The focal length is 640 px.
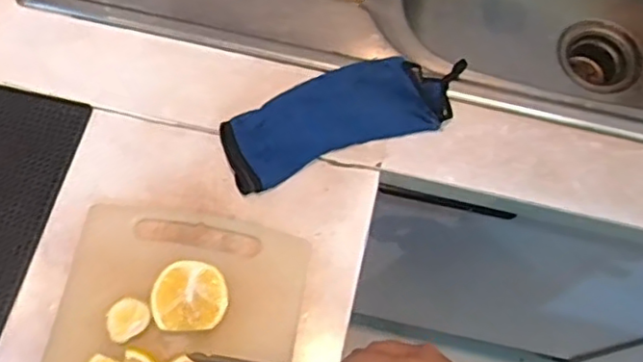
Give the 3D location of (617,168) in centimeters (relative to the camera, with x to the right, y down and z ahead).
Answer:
(29.2, -1.2, 62.9)

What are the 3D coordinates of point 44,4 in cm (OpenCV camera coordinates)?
(-29.1, -18.6, 67.0)

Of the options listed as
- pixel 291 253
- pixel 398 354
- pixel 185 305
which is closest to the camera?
pixel 398 354

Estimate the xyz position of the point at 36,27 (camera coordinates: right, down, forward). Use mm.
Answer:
(-293, -158, 654)

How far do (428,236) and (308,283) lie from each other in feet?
0.881

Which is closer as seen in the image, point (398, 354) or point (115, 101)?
point (398, 354)

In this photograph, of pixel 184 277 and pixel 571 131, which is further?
pixel 571 131

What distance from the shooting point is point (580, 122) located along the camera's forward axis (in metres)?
0.632

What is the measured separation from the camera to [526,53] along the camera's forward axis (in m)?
0.845

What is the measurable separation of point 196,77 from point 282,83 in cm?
8.6

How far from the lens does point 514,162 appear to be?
0.615 metres

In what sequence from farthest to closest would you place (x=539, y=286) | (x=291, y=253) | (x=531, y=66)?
(x=539, y=286), (x=531, y=66), (x=291, y=253)

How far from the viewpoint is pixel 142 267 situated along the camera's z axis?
0.567m

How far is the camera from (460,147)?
61.5 cm

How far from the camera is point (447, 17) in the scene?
2.796 ft

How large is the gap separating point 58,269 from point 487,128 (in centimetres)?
42.0

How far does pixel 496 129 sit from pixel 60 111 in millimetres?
428

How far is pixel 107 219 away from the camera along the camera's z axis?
0.585 meters

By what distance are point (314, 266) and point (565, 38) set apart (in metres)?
0.539

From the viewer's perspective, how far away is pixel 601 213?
0.604 metres

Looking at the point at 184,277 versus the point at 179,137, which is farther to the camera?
the point at 179,137

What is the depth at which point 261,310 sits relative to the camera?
0.562 metres

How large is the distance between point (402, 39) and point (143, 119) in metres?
0.278
